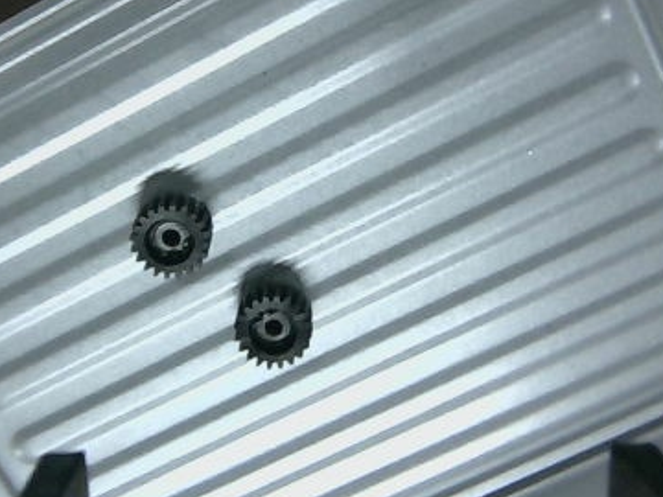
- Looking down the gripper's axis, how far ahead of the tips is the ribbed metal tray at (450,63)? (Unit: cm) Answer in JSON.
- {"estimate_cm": 7.6}
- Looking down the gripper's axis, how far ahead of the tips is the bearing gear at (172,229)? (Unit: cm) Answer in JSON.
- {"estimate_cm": 7.5}
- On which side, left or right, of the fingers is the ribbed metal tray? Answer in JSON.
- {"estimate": "right"}
